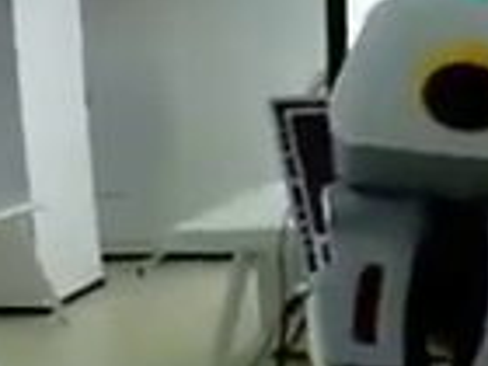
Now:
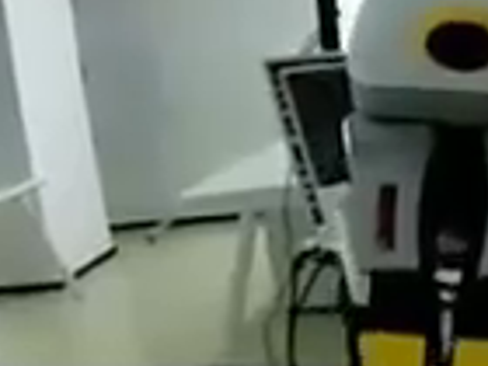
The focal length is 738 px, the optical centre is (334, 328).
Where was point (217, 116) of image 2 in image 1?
[218, 152]
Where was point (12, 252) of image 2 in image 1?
[2, 273]
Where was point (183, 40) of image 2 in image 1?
[189, 74]
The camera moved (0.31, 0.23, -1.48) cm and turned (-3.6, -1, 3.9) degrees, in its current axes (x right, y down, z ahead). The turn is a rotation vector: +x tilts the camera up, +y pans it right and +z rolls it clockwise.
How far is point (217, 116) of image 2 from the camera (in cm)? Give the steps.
In image 1: (218, 152)
Lens distortion: too large to triangulate
Depth by eye ≈ 473.5 cm
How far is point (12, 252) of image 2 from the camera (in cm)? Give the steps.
In image 1: (2, 273)
Lens distortion: too large to triangulate
Depth by eye ≈ 431.5 cm
